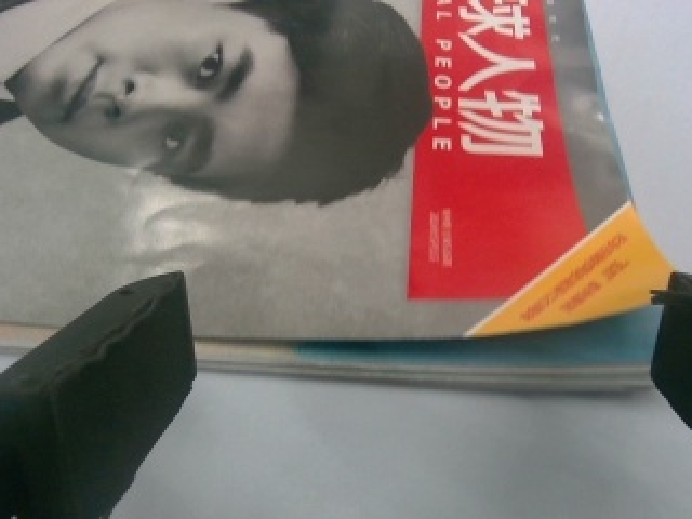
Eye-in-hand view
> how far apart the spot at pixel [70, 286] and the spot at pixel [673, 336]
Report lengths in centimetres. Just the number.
15
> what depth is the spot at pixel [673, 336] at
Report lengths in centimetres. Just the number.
8
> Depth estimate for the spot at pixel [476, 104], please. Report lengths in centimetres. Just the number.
16
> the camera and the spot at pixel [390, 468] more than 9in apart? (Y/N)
N
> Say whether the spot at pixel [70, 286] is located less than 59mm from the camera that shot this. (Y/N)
N
